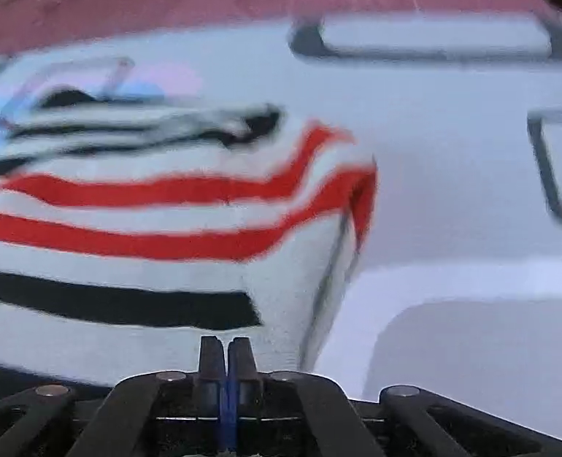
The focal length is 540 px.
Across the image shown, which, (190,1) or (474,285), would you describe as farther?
(190,1)

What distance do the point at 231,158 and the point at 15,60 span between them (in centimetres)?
41.9

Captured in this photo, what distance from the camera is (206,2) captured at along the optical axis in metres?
1.26

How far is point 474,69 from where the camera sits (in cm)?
39.9

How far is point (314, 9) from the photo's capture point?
1.13 metres

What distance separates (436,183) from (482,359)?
119 millimetres

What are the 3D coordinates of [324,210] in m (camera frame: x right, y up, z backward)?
(0.019, 0.008, -0.241)

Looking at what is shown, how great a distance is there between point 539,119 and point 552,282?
15.3cm

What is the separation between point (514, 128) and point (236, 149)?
18.6cm

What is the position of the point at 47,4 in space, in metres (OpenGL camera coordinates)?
(-0.787, 0.773, -1.651)

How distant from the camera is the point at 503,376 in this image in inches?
7.94

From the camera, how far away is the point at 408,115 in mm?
357

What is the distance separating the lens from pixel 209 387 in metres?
0.10

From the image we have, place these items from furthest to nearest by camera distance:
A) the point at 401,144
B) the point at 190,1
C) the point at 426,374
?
the point at 190,1 → the point at 401,144 → the point at 426,374

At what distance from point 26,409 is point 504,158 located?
0.30m

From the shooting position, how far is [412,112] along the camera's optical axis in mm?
361

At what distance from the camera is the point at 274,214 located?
0.794 feet

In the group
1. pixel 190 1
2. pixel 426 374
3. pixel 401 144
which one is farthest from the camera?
pixel 190 1

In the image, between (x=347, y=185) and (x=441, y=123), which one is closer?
(x=347, y=185)

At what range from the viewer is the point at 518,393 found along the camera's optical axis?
0.20 meters

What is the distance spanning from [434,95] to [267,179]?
7.04 inches

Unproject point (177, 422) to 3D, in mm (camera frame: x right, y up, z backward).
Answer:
(-18, -34, -91)

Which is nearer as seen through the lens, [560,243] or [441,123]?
[560,243]
